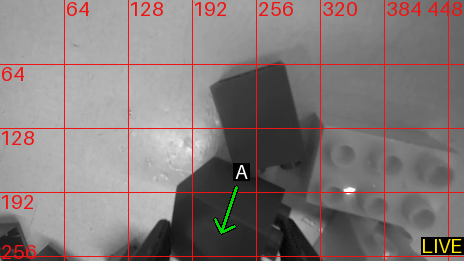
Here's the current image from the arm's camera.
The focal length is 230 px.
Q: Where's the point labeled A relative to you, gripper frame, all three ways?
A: left by 0.0 inches, up by 0.3 inches and back by 0.2 inches
